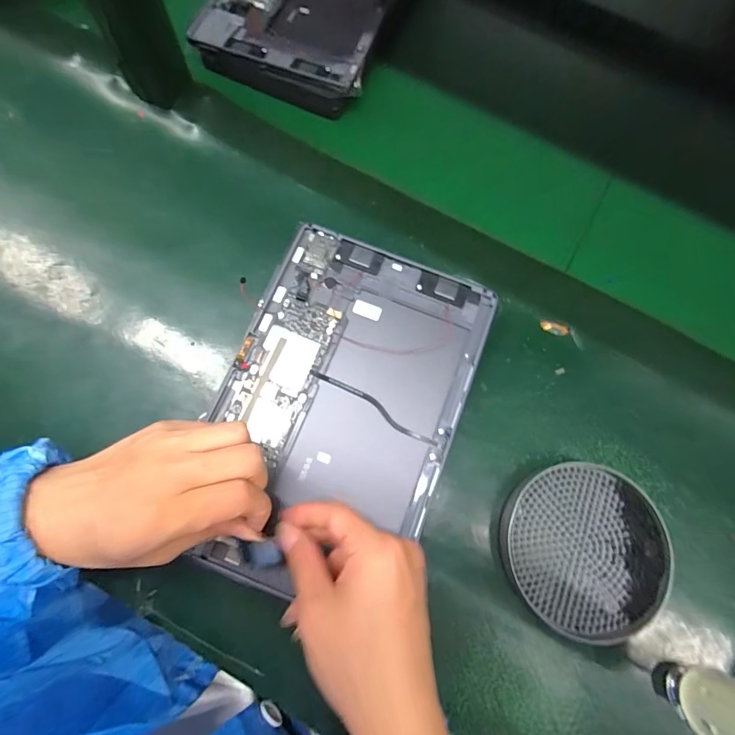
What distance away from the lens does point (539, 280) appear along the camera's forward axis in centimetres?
34.4

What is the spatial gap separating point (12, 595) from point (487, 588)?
28.0cm

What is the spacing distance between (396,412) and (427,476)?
0.050m

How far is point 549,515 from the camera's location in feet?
0.956

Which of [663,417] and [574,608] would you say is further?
[663,417]

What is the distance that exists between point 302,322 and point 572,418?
227 millimetres

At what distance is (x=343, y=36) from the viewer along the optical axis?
390 millimetres

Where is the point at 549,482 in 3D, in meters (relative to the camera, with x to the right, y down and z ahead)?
(0.137, 0.086, 0.296)

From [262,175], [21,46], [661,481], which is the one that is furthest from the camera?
[21,46]

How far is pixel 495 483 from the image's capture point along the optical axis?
0.300 metres

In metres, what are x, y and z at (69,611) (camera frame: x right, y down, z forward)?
(-0.198, 0.162, 0.262)

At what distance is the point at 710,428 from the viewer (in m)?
0.317

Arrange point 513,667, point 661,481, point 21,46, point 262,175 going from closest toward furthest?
1. point 513,667
2. point 661,481
3. point 262,175
4. point 21,46

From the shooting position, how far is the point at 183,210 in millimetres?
353

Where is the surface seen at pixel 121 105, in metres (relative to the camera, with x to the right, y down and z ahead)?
(-0.232, -0.247, 0.372)

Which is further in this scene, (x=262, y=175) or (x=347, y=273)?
(x=262, y=175)

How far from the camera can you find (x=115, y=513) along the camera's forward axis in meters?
0.190

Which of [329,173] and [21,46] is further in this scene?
[21,46]

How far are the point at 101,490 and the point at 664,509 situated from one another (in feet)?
1.247

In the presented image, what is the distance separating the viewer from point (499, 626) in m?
0.276

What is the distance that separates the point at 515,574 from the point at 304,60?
1.574 ft

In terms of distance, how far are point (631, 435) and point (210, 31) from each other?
0.528 m

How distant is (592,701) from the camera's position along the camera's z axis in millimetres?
264
